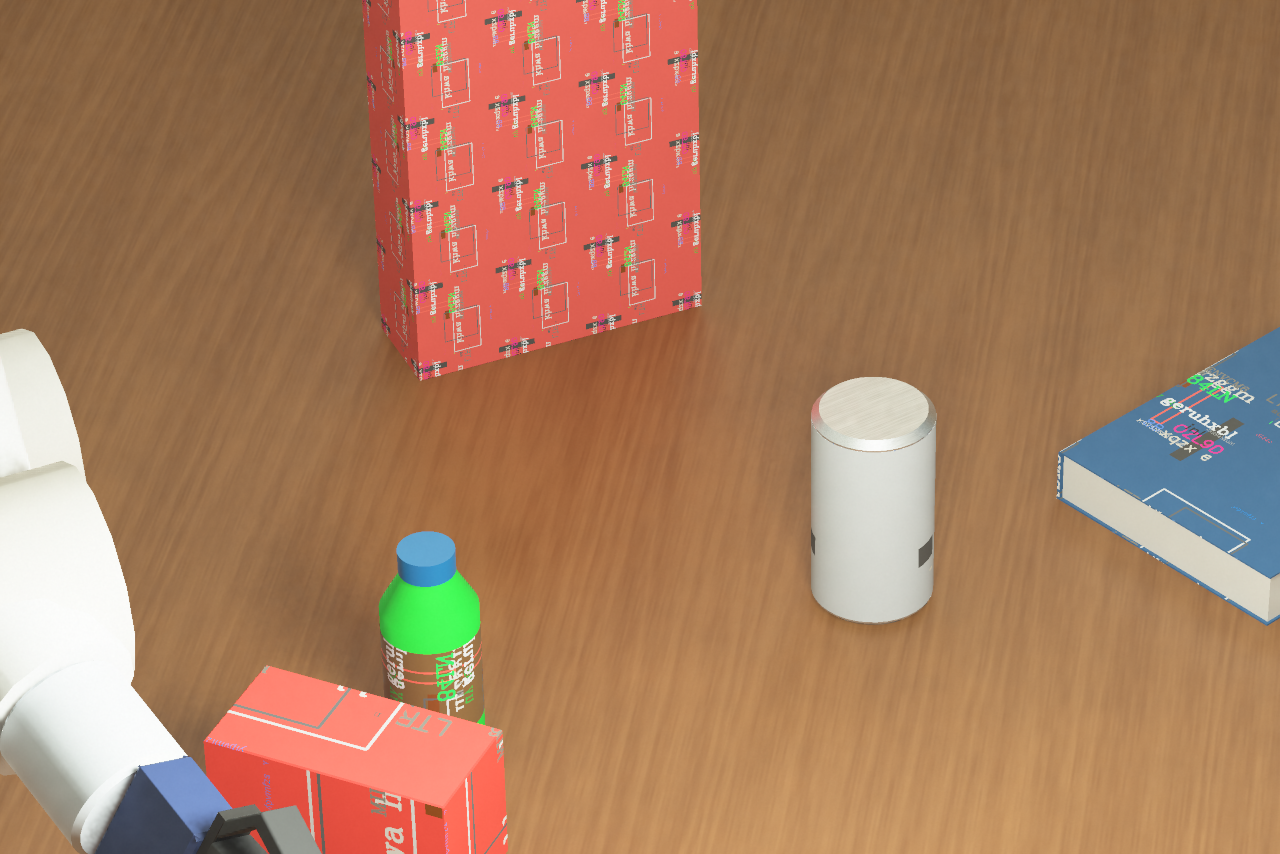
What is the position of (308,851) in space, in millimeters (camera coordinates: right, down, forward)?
(-144, 184, 2147)

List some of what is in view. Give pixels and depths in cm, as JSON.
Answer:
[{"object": "can", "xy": [872, 500], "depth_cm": 260.5}, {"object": "box", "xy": [361, 768], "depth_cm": 244.2}]

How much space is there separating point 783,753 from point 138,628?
363 millimetres

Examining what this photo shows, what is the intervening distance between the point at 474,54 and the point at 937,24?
50.9cm

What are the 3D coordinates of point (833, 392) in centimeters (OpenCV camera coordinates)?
(10.2, -1.8, 262.3)

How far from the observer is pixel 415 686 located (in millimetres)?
2544

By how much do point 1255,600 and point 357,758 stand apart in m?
0.516

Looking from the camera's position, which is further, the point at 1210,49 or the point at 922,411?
the point at 1210,49

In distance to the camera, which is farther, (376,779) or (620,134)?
(620,134)

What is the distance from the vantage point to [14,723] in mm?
2221

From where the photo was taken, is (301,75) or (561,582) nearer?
(561,582)

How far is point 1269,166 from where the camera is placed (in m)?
3.021

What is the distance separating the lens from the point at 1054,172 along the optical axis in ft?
9.908

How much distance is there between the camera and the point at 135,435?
281.4 centimetres

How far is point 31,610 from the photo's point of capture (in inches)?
87.97

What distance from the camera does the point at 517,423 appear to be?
2.816 m

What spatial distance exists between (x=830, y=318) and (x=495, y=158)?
0.237m

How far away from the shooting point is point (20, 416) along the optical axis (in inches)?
99.04
